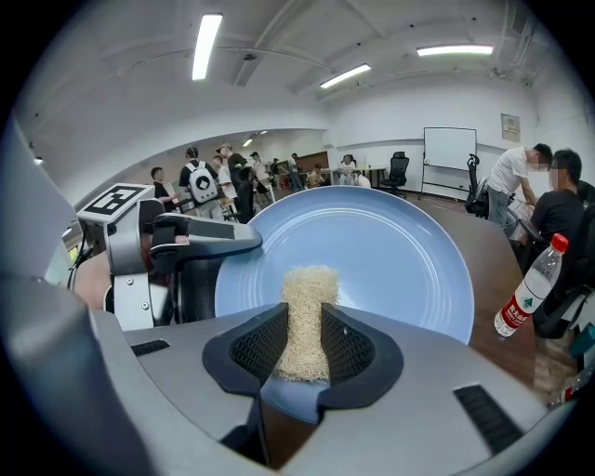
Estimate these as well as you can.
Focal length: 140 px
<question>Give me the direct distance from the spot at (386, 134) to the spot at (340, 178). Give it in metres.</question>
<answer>It's about 1.79 m.</answer>
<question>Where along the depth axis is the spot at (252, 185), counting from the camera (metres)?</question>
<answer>The depth is 1.46 m.</answer>
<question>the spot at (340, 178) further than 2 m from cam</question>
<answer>yes</answer>
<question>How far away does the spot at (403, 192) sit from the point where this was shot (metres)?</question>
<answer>Somewhere near 3.07 m.</answer>
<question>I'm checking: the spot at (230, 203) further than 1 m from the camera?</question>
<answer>yes</answer>
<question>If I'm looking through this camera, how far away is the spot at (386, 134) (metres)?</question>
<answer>Roughly 2.91 m.</answer>
